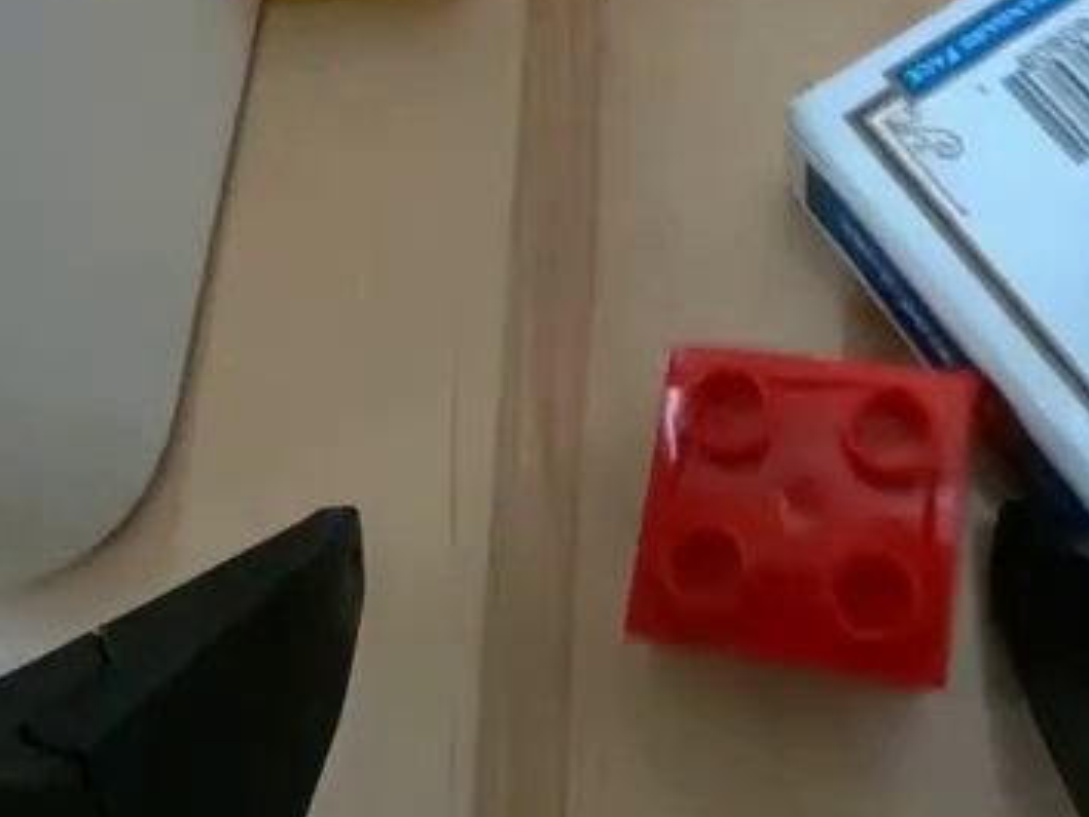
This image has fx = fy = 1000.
Hey, quick question: would the small red block seen at [800, 516] be narrow enough for the gripper if the fingers open to 7 cm? Yep.
Holding the camera still, in which sideways direction must the small red block seen at [800, 516] be moved to be centred in the image? left
